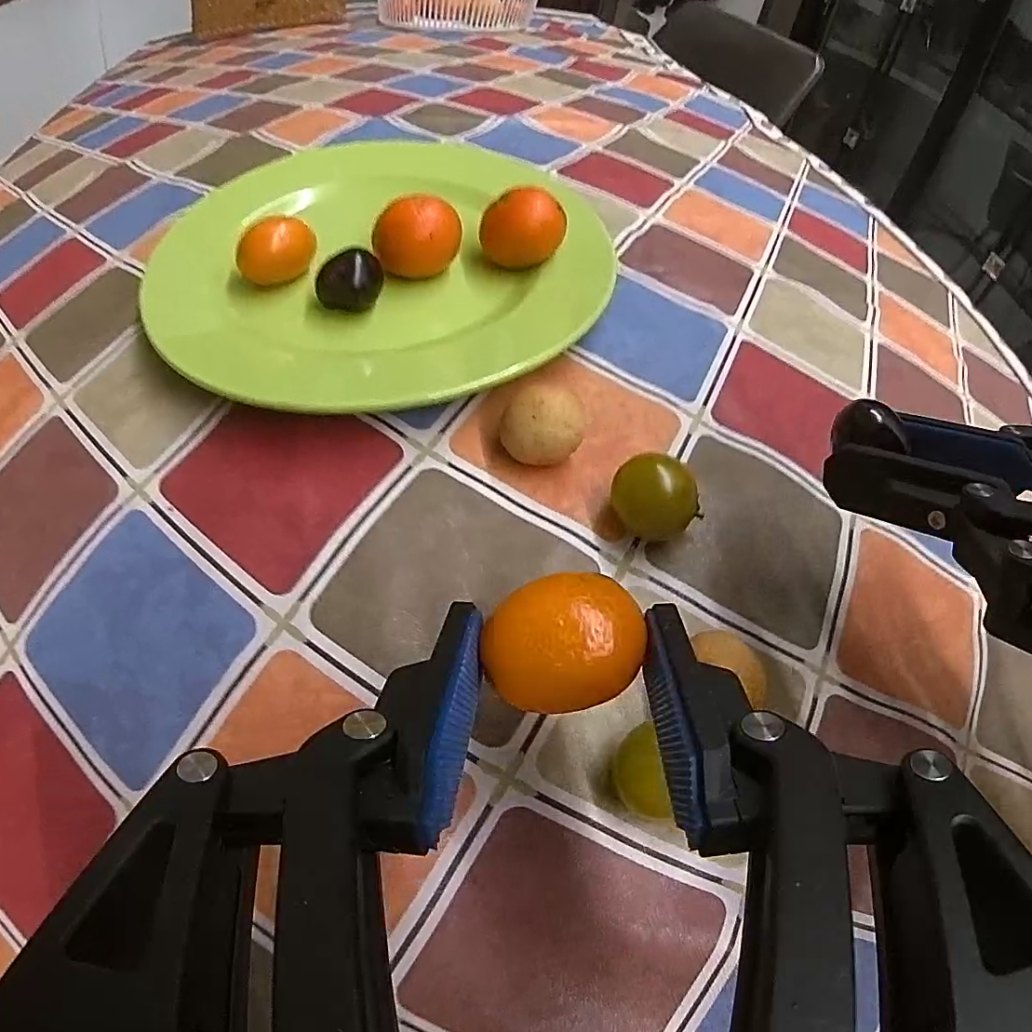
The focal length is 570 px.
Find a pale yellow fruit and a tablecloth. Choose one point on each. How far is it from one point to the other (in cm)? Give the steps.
Pale yellow fruit: at (542, 424), depth ≈ 18.1 cm
Tablecloth: at (272, 485), depth ≈ 17.1 cm
Difference across the image ≈ 9.1 cm
Depth difference = 18.1 − 17.1 = 1.0 cm
Total distance = √(difference across the image² + depth difference²) = √(9.1² + 1.0²) = 9.2 cm
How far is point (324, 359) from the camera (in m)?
0.19
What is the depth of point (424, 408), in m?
0.20
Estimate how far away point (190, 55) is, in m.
0.50
